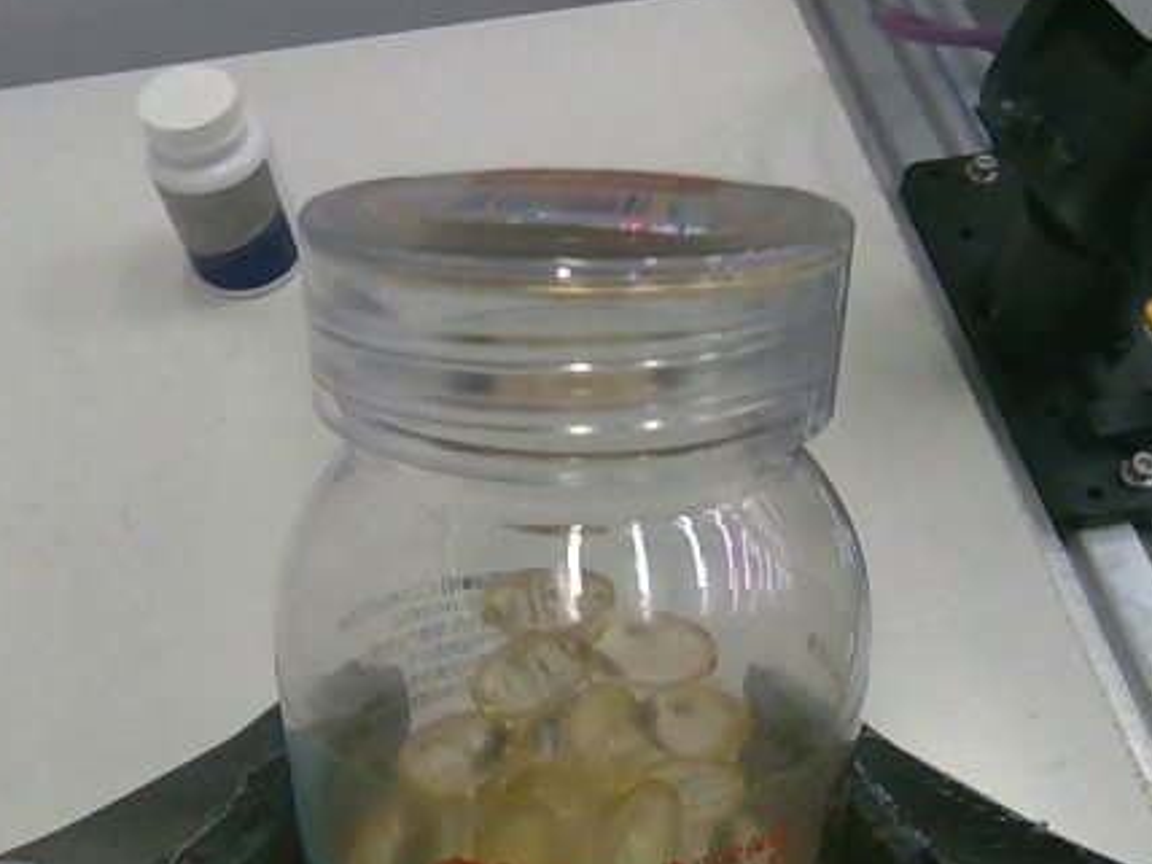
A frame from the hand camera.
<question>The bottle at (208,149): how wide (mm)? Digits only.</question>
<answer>45</answer>
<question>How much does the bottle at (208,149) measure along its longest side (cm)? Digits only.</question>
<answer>9.3</answer>
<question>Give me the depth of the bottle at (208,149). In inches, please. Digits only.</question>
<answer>16.1</answer>
